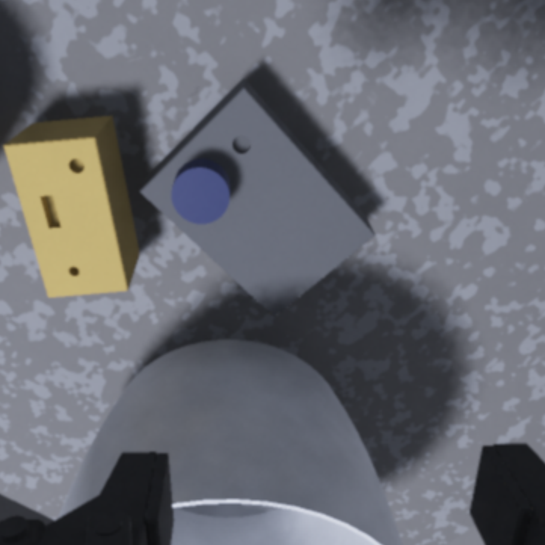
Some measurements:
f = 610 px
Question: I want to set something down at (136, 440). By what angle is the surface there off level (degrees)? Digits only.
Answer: 86

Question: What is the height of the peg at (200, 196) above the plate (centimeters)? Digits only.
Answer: 1.4

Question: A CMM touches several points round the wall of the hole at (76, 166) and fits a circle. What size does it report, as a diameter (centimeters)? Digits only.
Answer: 0.6

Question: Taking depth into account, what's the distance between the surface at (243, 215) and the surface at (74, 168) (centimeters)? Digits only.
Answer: 7.7

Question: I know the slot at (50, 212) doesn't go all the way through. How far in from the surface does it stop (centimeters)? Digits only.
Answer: 0.6

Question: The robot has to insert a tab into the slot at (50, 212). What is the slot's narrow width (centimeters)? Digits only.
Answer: 0.5

